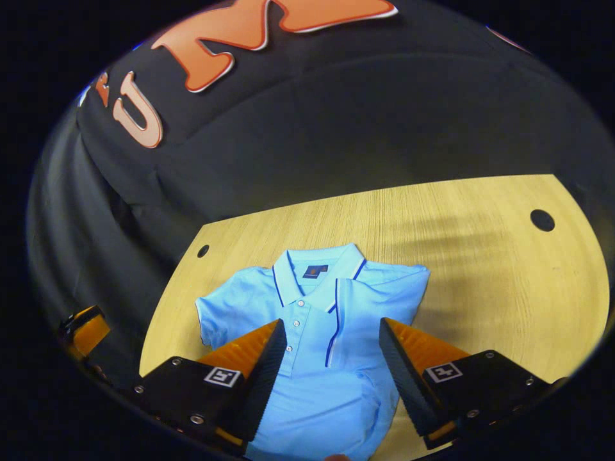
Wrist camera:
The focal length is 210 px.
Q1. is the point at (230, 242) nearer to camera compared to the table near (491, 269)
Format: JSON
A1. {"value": false}

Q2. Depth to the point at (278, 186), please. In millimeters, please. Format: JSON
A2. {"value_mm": 447}

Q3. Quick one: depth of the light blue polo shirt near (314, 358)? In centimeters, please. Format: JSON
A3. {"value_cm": 21.6}

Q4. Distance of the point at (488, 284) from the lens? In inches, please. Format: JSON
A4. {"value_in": 6.8}

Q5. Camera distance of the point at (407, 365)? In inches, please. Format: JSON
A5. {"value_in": 2.7}

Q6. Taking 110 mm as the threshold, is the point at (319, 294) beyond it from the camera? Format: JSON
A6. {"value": true}

